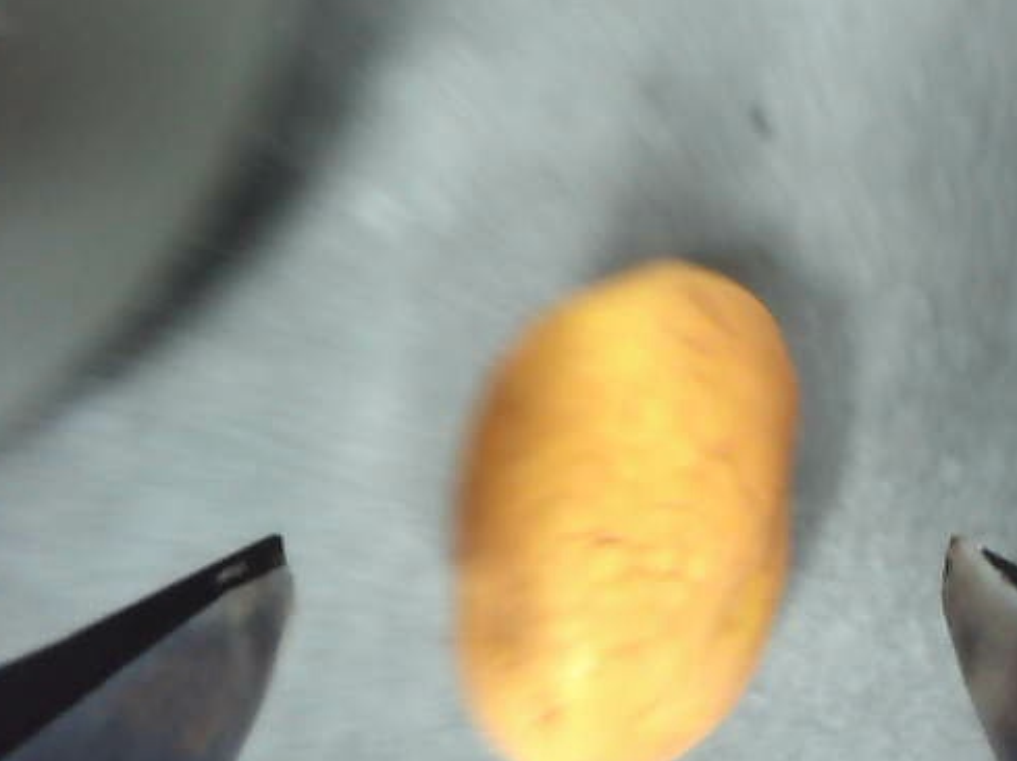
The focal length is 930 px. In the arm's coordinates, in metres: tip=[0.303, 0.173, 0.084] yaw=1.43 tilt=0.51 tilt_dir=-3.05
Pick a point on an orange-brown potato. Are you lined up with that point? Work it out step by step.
Orange-brown potato: at (627, 497)
Spot straight below the gripper: (629, 556)
Offset right in the picture ≈ -0.001 m
Offset up in the picture ≈ 0.009 m
Picture right, in the arm's axes = (cos(yaw), sin(yaw)) = (cos(1.43), sin(1.43)) = (0.140, 0.990)
Picture up, in the arm's axes = (-sin(yaw), cos(yaw)) = (-0.990, 0.140)
Move = offset right * picture right + offset up * picture up = -0.001 * (0.140, 0.990) + 0.009 * (-0.990, 0.140) = (-0.009, 0.000) m
New position = tip + move = (0.303, 0.173) + (-0.009, 0.000) = (0.294, 0.173) m
Length of the move = sqrt((-0.009)^2 + 0.000^2) = 0.009 m
Lined up (within 0.02 m)? 0.009 < 0.02, so yes
